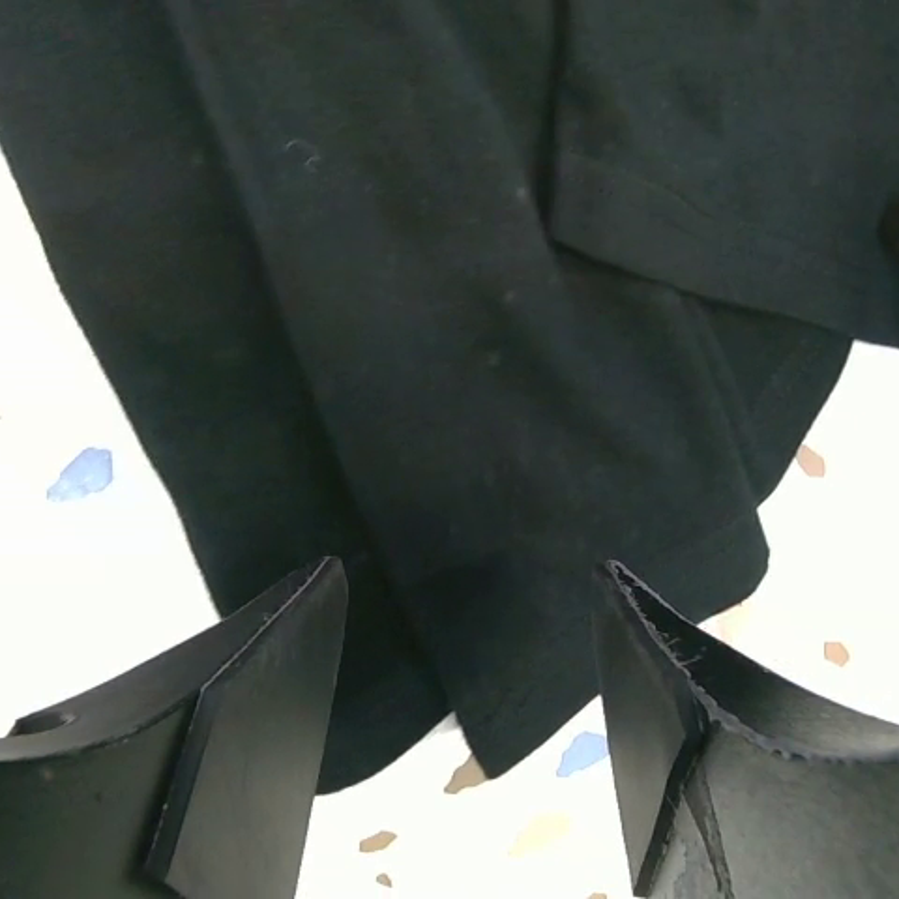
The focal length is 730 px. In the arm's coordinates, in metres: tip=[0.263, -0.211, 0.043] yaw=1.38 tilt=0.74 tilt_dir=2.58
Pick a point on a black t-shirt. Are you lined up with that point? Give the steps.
Black t-shirt: at (471, 300)
Spot straight below the gripper: (436, 542)
Offset right in the picture: about 0.008 m
Offset up in the picture: about 0.055 m
Picture right, in the arm's axes = (cos(yaw), sin(yaw)) = (cos(1.38), sin(1.38)) = (0.190, 0.982)
Picture up, in the arm's axes = (-sin(yaw), cos(yaw)) = (-0.982, 0.190)
Move = offset right * picture right + offset up * picture up = 0.008 * (0.190, 0.982) + 0.055 * (-0.982, 0.190) = (-0.052, 0.018) m
New position = tip + move = (0.263, -0.211) + (-0.052, 0.018) = (0.211, -0.193) m
Length of the move = sqrt((-0.052)^2 + 0.018^2) = 0.055 m
Lined up (within 0.02 m)? 0.055 >= 0.02, so no
